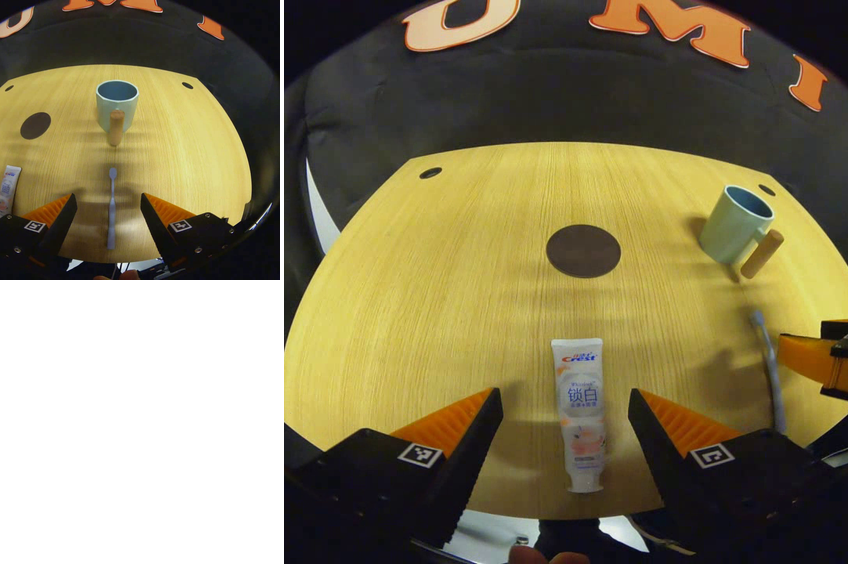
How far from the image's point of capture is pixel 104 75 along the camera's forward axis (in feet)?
1.279

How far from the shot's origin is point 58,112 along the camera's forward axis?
25.7cm

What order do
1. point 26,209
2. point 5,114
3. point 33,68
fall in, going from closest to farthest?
point 26,209, point 5,114, point 33,68

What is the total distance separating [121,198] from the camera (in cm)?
18.8

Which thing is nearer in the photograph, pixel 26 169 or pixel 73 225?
pixel 73 225

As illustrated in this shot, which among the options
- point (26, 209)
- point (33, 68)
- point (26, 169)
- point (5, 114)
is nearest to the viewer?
point (26, 209)

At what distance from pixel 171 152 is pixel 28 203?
31.3 cm

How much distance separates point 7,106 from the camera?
0.229m

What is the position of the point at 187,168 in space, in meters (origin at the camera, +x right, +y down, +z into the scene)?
(0.106, 0.066, 0.249)

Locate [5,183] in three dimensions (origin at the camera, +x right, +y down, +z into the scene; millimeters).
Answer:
(-252, 101, 117)

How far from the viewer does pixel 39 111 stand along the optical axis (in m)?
0.246

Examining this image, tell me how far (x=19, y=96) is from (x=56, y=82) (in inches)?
6.23

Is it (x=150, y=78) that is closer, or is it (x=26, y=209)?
(x=26, y=209)

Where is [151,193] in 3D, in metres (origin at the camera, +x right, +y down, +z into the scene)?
(0.026, 0.107, 0.205)

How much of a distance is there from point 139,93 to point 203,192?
345 millimetres

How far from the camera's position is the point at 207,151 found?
287 mm

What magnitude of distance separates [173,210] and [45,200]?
207 mm

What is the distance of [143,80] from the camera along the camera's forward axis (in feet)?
1.342

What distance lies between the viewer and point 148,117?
30.3cm

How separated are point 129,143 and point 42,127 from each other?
8.26 inches

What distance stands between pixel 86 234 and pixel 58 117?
0.298 m

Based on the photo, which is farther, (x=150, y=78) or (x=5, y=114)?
(x=150, y=78)

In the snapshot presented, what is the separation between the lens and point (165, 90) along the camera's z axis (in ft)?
1.300
